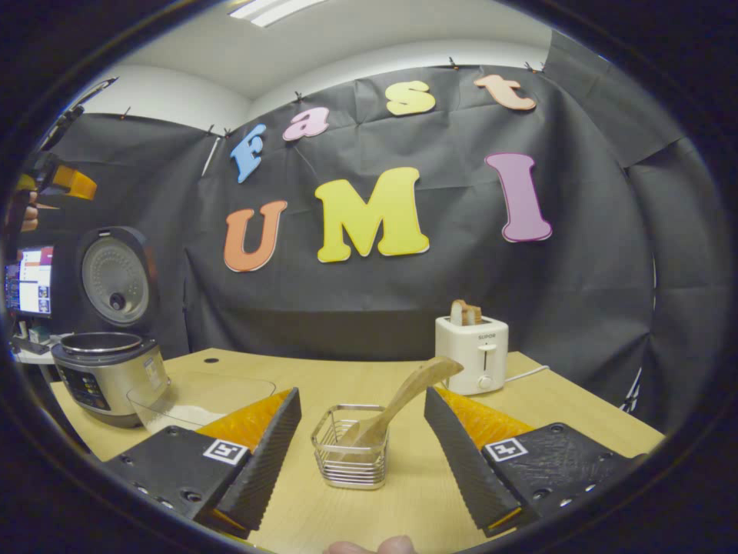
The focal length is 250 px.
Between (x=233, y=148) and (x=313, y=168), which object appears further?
(x=233, y=148)

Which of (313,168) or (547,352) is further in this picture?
(313,168)

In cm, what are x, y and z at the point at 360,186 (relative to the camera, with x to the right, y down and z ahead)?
(-2.3, -33.1, 77.1)

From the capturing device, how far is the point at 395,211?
0.722m

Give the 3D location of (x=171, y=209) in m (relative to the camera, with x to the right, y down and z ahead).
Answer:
(-0.985, -0.420, 0.953)

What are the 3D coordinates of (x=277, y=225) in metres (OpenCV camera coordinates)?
(-0.336, -0.222, 0.882)

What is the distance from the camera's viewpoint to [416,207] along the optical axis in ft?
2.300

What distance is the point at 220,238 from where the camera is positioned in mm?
1000

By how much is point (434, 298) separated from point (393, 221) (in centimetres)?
27.2

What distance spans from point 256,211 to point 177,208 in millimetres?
528

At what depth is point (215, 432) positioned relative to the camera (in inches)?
2.78

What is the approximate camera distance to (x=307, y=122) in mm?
901

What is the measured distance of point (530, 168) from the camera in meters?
0.579

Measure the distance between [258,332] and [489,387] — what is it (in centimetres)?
80.7

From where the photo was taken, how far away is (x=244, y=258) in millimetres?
924

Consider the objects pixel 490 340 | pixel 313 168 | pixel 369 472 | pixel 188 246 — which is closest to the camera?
pixel 369 472

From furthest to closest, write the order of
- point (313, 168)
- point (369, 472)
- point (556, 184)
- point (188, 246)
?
1. point (188, 246)
2. point (313, 168)
3. point (556, 184)
4. point (369, 472)

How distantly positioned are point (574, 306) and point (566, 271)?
118mm

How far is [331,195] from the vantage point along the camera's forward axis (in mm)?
804

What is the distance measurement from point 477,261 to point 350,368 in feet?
1.635

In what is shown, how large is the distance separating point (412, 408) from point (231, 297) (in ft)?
2.742

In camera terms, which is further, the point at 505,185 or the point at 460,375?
the point at 505,185

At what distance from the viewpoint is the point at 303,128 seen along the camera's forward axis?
0.909m
